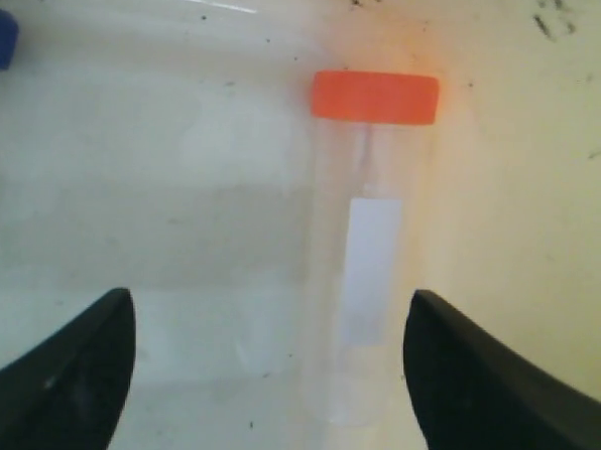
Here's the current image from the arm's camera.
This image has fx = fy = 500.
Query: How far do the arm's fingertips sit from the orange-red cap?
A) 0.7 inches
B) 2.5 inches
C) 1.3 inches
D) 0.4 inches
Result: B
